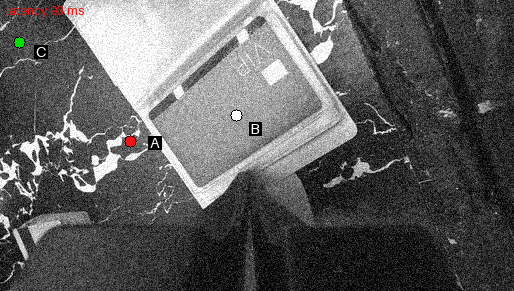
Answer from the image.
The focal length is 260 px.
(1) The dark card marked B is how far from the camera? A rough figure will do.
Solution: 139 mm
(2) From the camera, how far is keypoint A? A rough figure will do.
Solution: 175 mm
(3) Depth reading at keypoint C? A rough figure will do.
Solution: 182 mm
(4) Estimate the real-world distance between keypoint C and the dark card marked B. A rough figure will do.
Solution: 171 mm
